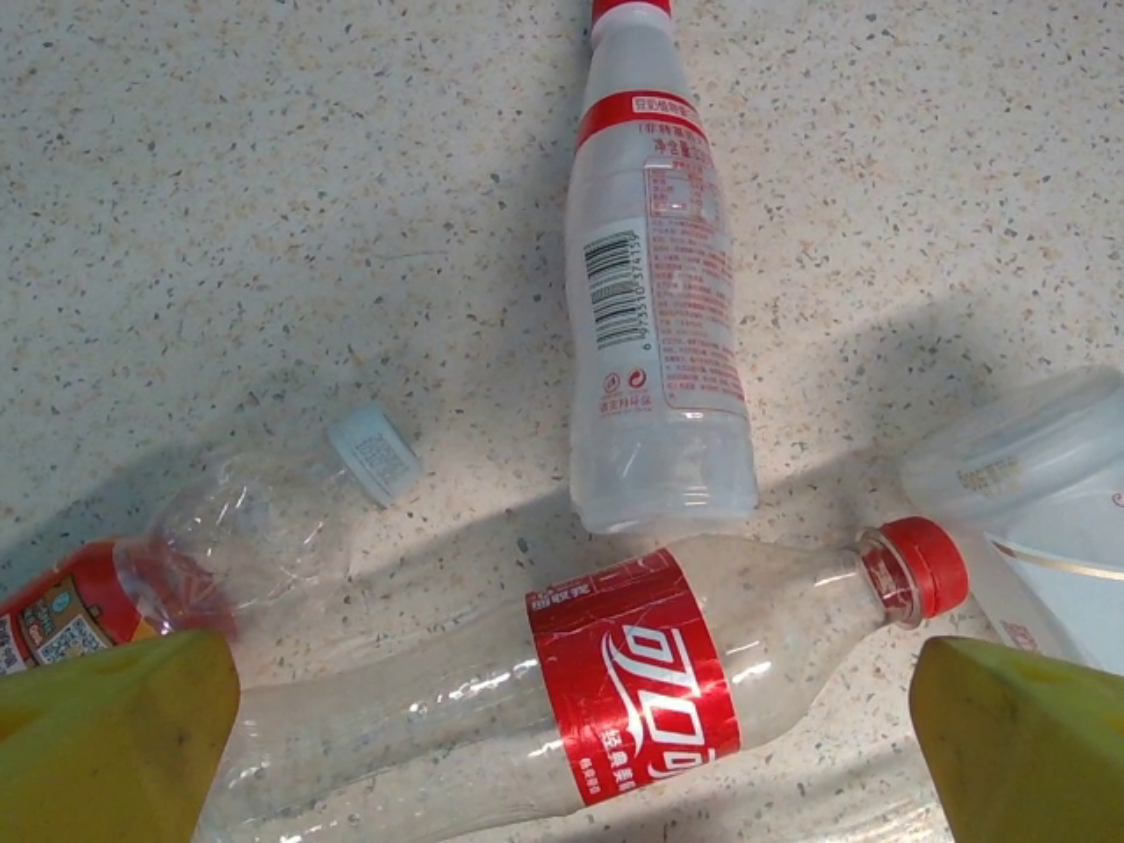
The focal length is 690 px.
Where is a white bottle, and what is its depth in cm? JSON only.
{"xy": [661, 452], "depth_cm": 18.8}
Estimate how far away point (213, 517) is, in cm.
23.6
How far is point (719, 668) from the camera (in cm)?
17.5
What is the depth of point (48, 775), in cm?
6.3
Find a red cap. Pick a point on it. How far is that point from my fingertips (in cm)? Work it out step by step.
Where the fingertips would meet: pixel (571, 671), depth: about 9.3 cm
Red cap: pixel (922, 545), depth: about 20.0 cm
Ahead = object depth - fingertip depth = 20.0 - 9.3 = 10.7 cm
Right of the fingertips: about 10.5 cm
Down from the fingertips: about 0.3 cm
Straight-line distance = sqrt(ahead^2 + right^2 + down^2) = sqrt(10.7^2 + 10.5^2 + 0.3^2) = 15.0 cm
